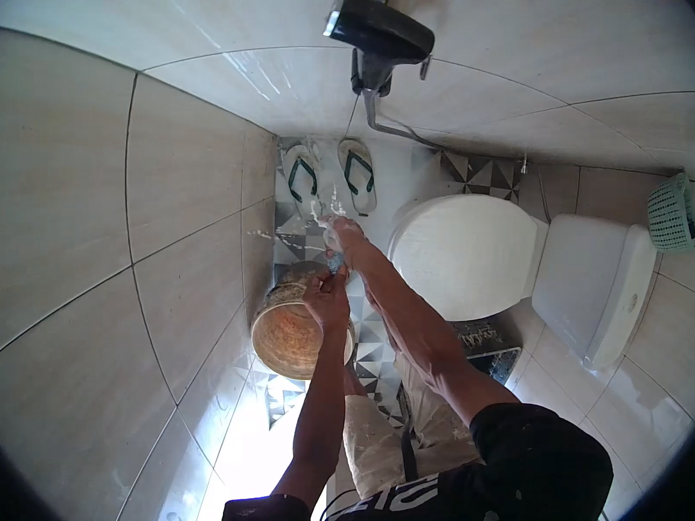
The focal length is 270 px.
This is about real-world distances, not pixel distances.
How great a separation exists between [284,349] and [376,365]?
554mm

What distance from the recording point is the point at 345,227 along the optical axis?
1.550ft

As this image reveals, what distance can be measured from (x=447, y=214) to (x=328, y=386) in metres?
0.45

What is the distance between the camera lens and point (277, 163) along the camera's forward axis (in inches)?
35.68

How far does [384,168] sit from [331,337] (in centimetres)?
70.4

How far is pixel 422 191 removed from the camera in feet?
3.23

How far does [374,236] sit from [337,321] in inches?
25.64

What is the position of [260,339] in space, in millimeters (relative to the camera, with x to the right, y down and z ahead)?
(-281, 267, 820)

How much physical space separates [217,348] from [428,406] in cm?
48.0

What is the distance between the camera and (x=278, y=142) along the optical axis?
35.02 inches

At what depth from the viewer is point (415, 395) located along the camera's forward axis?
58.1 centimetres

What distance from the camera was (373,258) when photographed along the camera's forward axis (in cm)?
45.4

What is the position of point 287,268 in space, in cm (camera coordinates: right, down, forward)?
(-23.8, 3.4, 104.7)

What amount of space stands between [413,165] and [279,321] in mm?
789

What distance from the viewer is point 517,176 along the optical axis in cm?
96.6

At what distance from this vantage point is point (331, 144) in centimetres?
88.6

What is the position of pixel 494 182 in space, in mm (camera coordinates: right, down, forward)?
(612, -300, 946)

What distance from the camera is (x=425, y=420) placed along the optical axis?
51.2 cm
